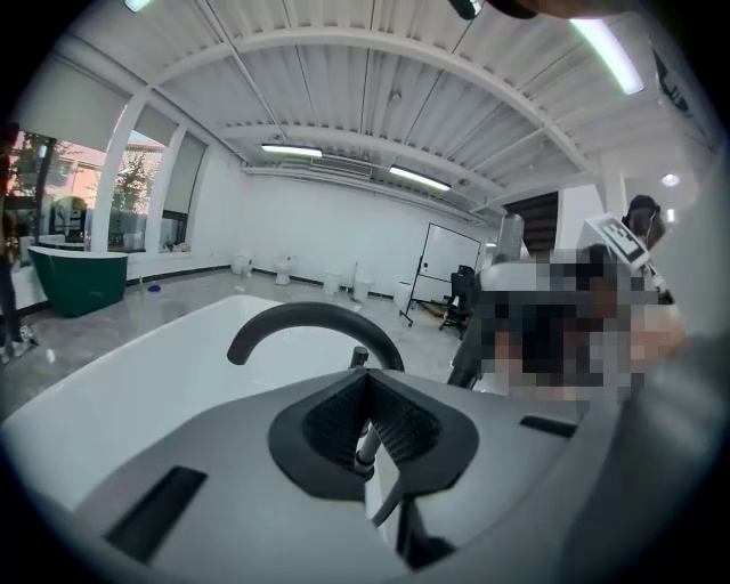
Query: What's the length of the vector from the surface at (446,318) to the surface at (303,236), in m? Reply in plain English.
Result: From the surface at (446,318) to the surface at (303,236) it is 3.53 m.
Query: From this vantage point, how far off is the surface at (499,180), in m? Reply in plain English.
Result: The estimated depth of the surface at (499,180) from the camera is 2.36 m.
Query: Distance between the surface at (376,229) and the surface at (361,148) please
I need it in m. Reply in plain English.
Result: In the real scene, the surface at (376,229) and the surface at (361,148) are separated by 1.78 m, point to point.
Query: Between the surface at (232,351) and the surface at (329,145), what's the distance, in m? Reply in plain English.
Result: The distance from the surface at (232,351) to the surface at (329,145) is 3.68 m.
Query: What is the distance between the camera and the surface at (303,236), in m? Reply in plain English.
Result: Along the camera's viewing axis, the surface at (303,236) is 3.81 m out.
Query: Please report the distance between the lens and the surface at (446,318). I need it in m. Reply in plain English.
Result: From where the picture was taken, the surface at (446,318) is about 3.06 m away.
